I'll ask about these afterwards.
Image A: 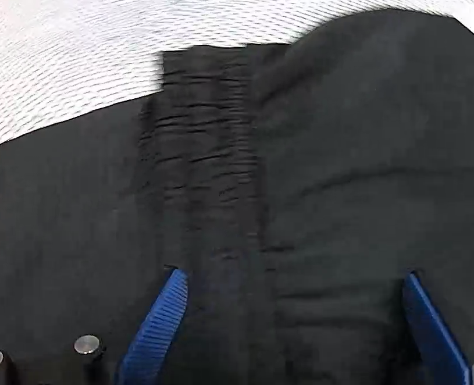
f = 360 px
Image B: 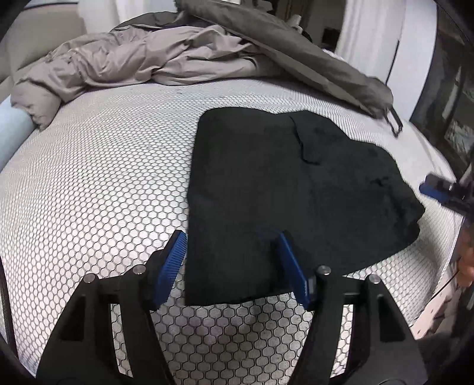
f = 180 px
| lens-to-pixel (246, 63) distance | 51 cm |
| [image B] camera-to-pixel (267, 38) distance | 46 cm |
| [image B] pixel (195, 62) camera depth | 48 cm |
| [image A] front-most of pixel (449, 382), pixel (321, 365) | pixel (449, 382) |
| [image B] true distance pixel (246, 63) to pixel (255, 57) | 5 cm |
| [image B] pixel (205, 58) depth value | 49 cm |
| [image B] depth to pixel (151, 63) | 48 cm |
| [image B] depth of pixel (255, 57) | 51 cm |
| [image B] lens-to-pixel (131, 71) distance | 48 cm |
